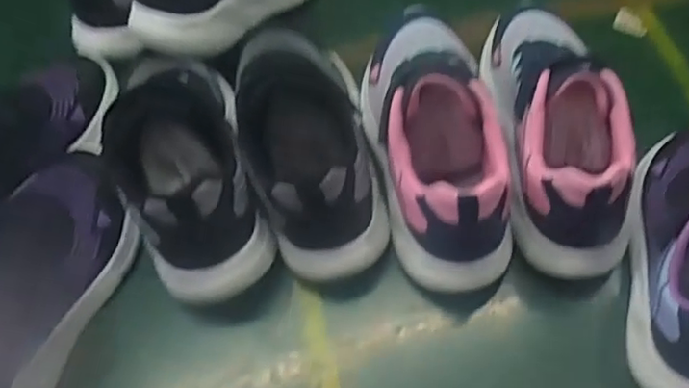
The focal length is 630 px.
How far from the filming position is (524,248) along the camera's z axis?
0.420m

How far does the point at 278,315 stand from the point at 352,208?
0.092 metres

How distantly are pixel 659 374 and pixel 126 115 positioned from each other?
0.368m

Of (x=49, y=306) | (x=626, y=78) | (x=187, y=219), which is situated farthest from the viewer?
(x=626, y=78)

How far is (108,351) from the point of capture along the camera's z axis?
1.508 ft

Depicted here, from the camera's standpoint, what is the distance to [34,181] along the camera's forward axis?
0.471 metres

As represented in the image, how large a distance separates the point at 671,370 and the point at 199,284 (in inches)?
11.77

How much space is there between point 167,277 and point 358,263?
125 mm

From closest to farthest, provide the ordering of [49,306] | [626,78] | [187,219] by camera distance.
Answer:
1. [187,219]
2. [49,306]
3. [626,78]

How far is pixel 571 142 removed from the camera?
16.61 inches

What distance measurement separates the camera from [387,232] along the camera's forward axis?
0.436m

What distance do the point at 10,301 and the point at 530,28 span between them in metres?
0.405

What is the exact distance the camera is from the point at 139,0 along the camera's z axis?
0.506m

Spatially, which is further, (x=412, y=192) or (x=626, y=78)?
(x=626, y=78)

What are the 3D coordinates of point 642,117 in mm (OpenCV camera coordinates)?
(411, -106, 820)

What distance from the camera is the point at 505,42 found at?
1.595 ft

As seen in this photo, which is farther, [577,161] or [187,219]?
[577,161]

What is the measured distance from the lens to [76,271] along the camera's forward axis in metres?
0.440

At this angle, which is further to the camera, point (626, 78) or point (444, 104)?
point (626, 78)

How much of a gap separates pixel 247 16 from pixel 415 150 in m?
0.196

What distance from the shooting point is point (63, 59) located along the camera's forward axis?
20.93 inches

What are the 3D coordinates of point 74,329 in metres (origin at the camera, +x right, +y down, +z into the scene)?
(-0.174, 0.089, 0.443)

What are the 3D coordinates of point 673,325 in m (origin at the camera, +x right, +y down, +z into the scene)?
(0.189, 0.076, 0.338)
